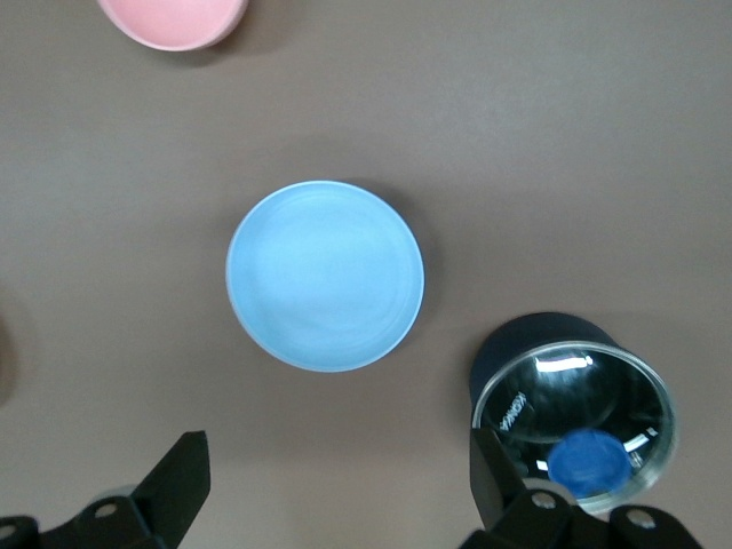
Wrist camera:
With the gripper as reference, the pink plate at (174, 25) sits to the left.
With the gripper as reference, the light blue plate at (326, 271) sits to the left.
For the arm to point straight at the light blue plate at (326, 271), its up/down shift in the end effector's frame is 3 centimetres up.
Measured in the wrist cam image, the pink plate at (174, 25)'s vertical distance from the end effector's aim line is 26 centimetres up.
